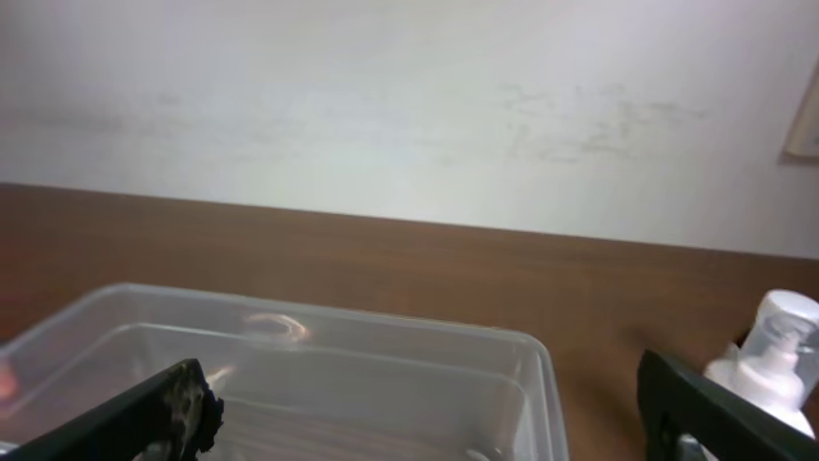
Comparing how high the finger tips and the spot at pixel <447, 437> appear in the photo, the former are higher.
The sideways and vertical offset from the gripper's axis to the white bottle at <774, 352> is 18 cm right and 7 cm down.
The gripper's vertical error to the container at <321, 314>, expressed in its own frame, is 10 cm down.
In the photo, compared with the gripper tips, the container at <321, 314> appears higher.
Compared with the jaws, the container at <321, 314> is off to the left.
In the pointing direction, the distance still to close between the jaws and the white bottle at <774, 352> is 9 cm.
